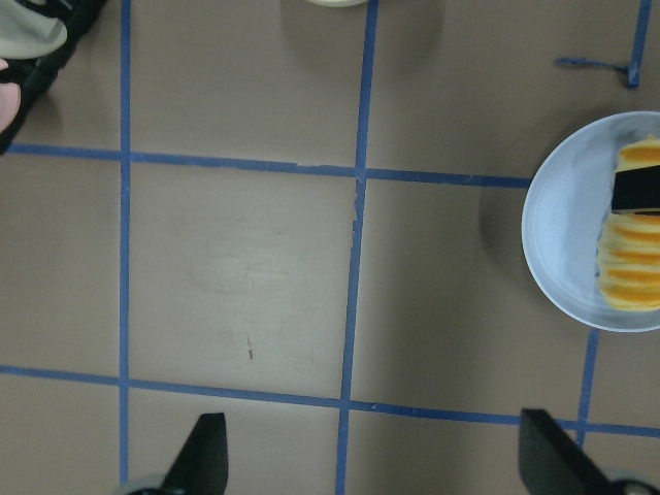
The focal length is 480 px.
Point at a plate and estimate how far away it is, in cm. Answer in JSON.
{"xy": [569, 195], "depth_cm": 45.8}
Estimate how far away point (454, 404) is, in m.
0.495
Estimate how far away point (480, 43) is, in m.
0.453
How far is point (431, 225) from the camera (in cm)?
47.6
